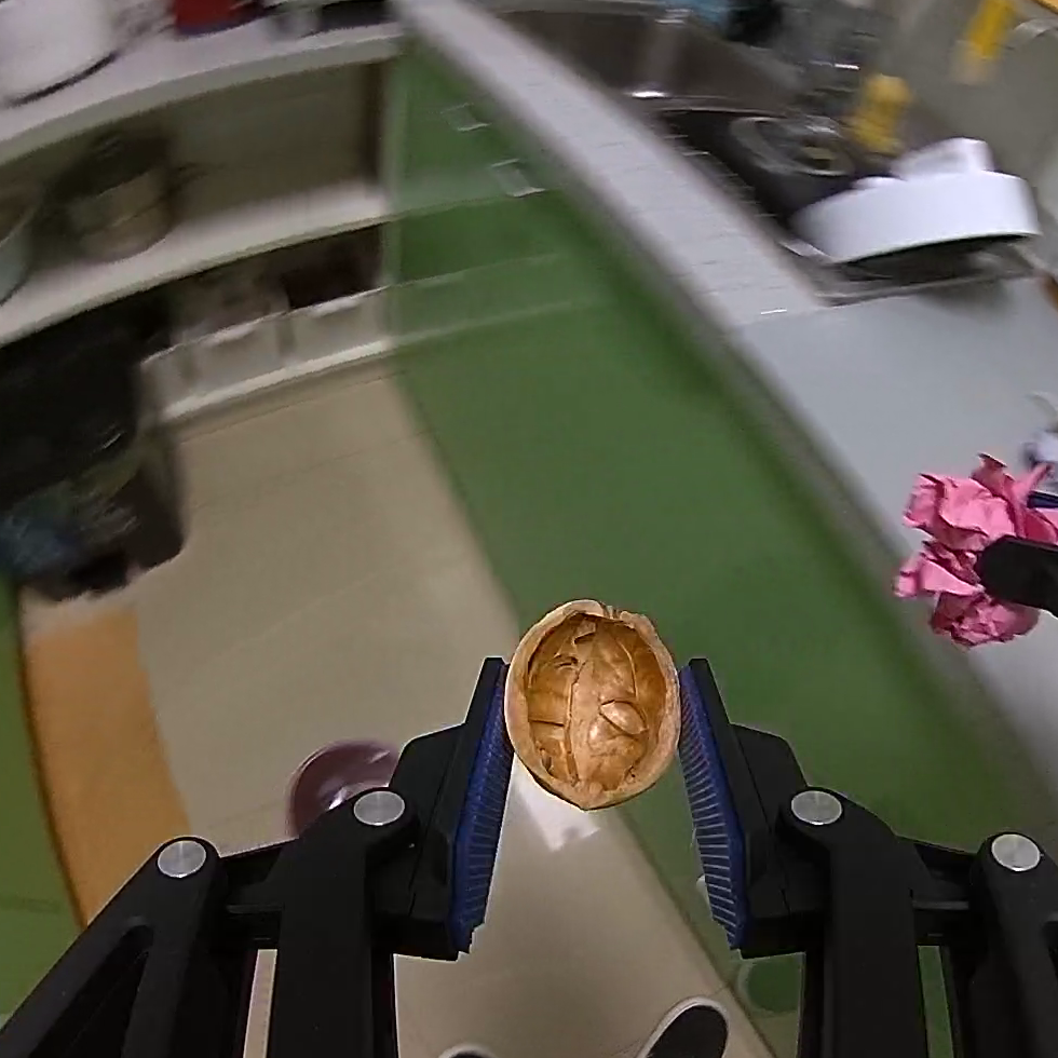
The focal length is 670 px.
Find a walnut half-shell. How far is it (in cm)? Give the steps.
Pixel: (592, 721)
Endpoints: (592, 599), (592, 811)
Size in the image = 811 - 599 = 212 px
Physical size ~ 3.8 cm
Depth = focal length * physical size / size in the image = 670 * 3.8 / 212 = 12.0 cm
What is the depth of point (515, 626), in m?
1.161
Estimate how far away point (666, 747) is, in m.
0.110
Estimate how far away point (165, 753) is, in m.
0.892
